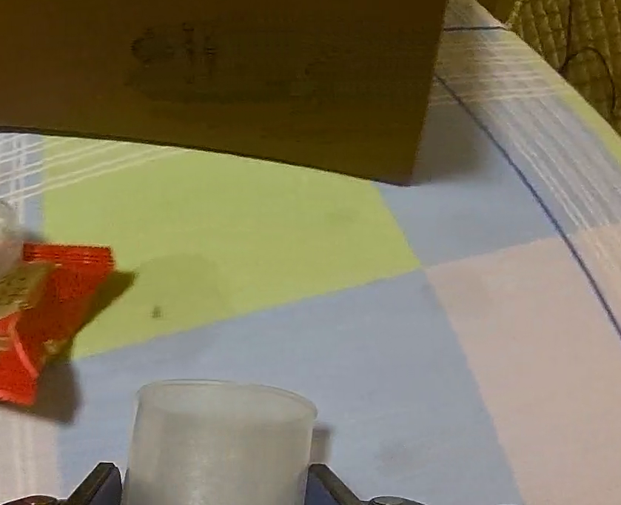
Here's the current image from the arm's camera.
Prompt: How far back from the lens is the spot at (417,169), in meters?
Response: 0.253 meters.

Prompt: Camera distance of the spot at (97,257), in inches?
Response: 7.7 inches.

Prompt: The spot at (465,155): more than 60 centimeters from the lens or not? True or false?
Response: False.

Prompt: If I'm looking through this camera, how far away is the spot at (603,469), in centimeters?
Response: 16.7 centimeters.

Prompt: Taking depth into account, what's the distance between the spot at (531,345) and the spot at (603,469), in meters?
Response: 0.054 meters.

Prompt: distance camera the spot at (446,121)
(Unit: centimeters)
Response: 27.8 centimeters.

